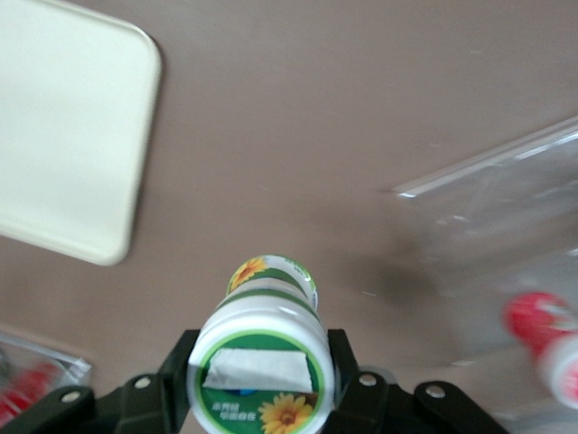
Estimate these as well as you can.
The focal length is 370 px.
What distance is the red lid at pixel 563,344 from the camera at? I need it in cm. Answer in JSON. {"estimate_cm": 25.7}
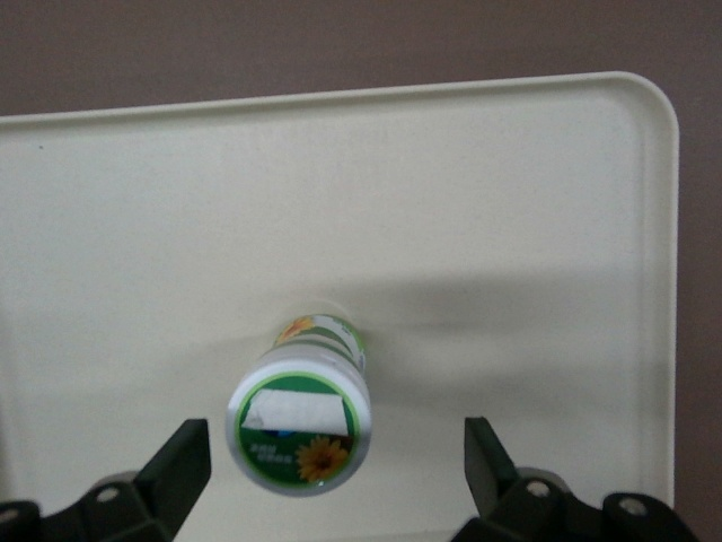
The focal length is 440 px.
What distance is the tray at pixel 508,225 from the camera at? I need it in cm. Answer in JSON. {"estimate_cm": 23.5}
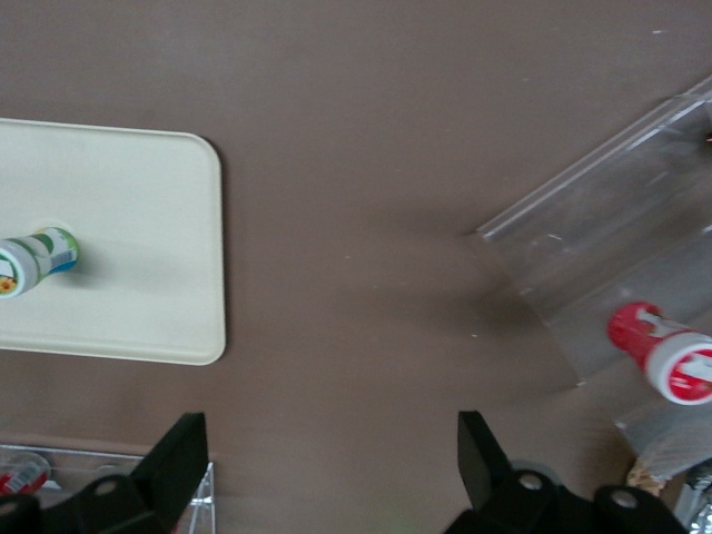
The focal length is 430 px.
What distance is pixel 591,426 from the camera at? I need it in cm. Answer in JSON. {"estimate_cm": 53.9}
